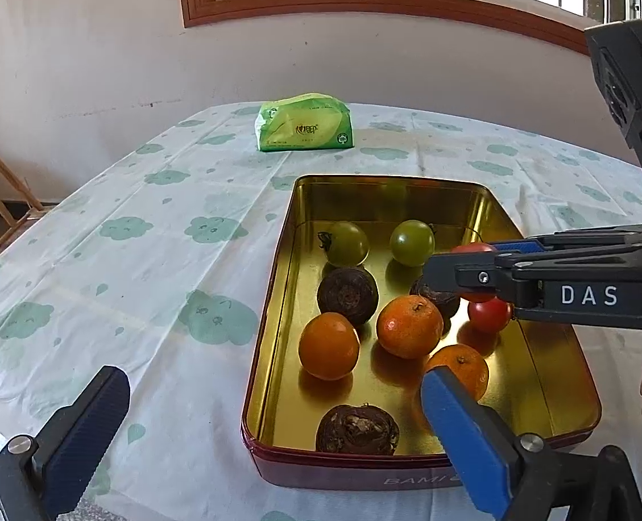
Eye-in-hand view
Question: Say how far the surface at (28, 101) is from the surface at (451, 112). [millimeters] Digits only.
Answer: 1755

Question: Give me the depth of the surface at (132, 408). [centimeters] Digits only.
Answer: 17.5

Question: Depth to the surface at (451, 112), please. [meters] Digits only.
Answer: 0.842

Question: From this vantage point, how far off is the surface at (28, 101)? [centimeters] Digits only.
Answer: 108.5

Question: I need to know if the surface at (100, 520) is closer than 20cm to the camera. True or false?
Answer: false

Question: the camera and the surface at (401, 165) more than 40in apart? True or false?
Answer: false

